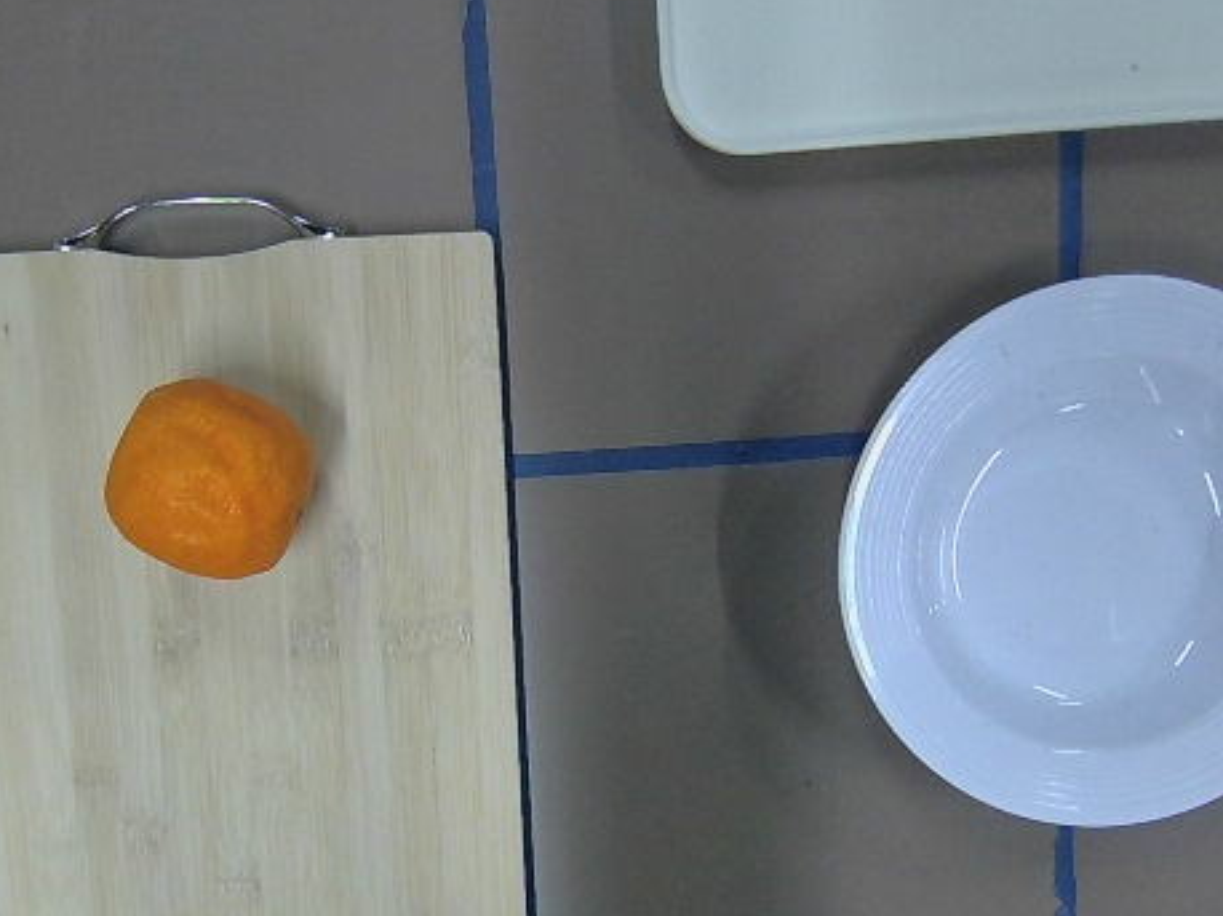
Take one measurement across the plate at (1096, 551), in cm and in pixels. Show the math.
True size: about 22.0 cm
Edge pixels: (1096, 279), (1096, 823)
Apparent size = 823 - 279 = 544 px
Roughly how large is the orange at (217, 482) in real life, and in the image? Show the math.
True size: about 6.9 cm
Edge pixels: (124, 436), (299, 523)
Apparent size = sqrt((299 - 124)^2 + (523 - 436)^2) = 195 px
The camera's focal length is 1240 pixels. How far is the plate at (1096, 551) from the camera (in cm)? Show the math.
Depth = focal length * true size / apparent size = 1240 * 22.0 / 544 = 50.1 cm
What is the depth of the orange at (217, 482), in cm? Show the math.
Depth = focal length * true size / apparent size = 1240 * 6.9 / 195 = 43.9 cm
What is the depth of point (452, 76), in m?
0.498
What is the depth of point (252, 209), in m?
0.503
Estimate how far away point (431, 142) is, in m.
0.501
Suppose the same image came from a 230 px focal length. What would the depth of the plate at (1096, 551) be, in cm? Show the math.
Depth = focal length * true size / apparent size = 230 * 22.0 / 544 = 9.3 cm
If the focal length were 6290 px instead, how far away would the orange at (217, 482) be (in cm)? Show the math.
Depth = focal length * true size / apparent size = 6290 * 6.9 / 195 = 222.6 cm
